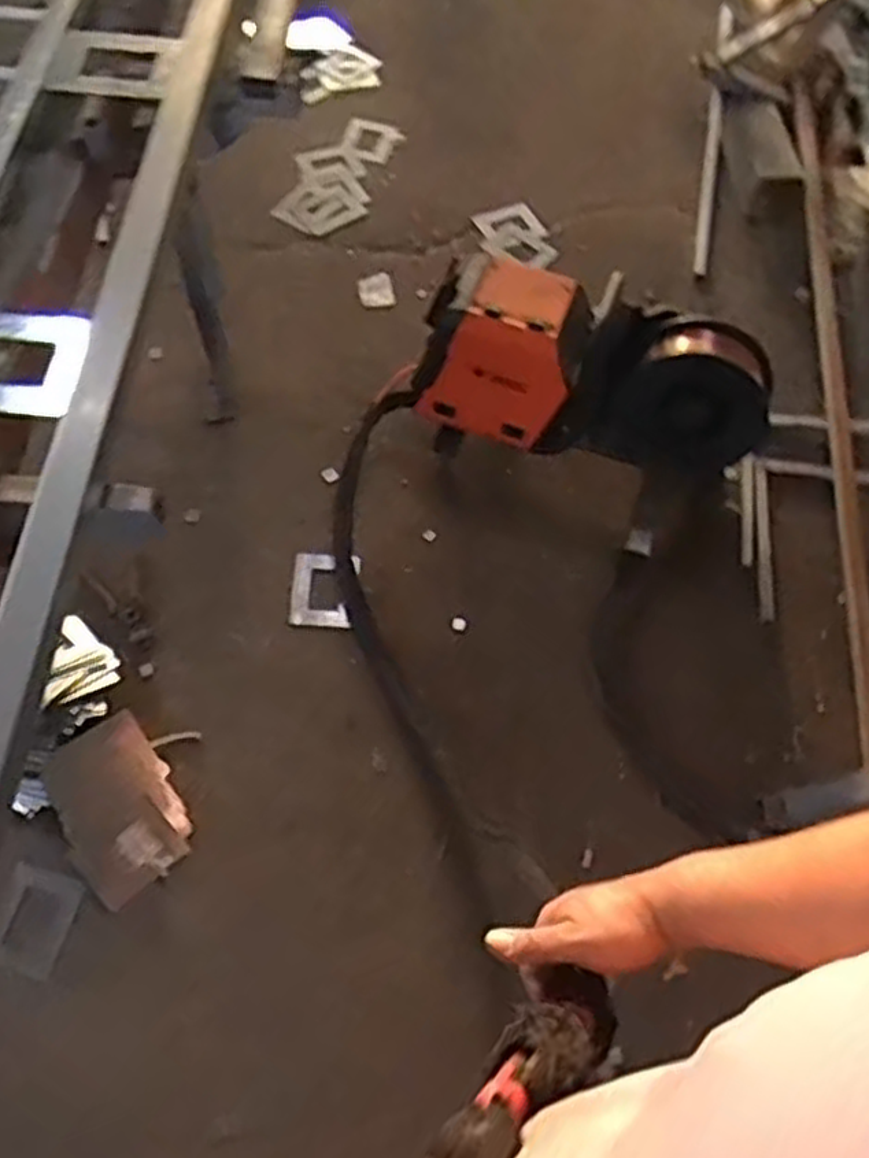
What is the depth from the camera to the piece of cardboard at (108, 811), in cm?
148.7
